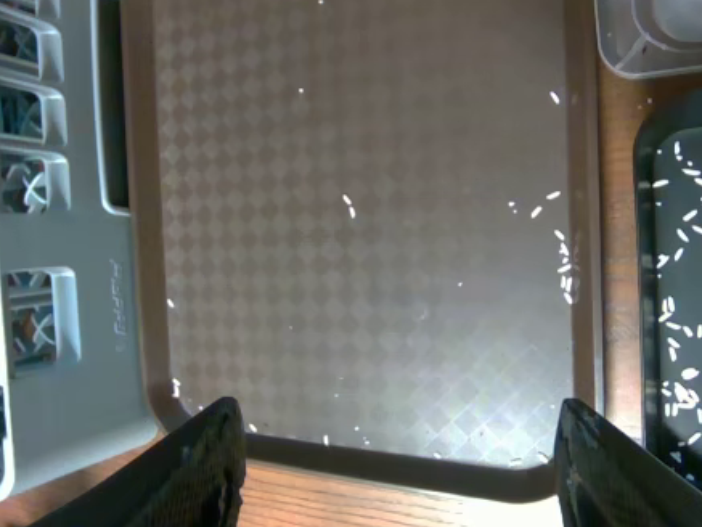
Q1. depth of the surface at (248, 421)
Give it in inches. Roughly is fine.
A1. around 14 inches

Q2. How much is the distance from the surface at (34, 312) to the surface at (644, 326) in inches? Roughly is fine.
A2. around 13 inches

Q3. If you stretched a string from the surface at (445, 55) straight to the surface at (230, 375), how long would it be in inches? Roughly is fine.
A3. around 9 inches

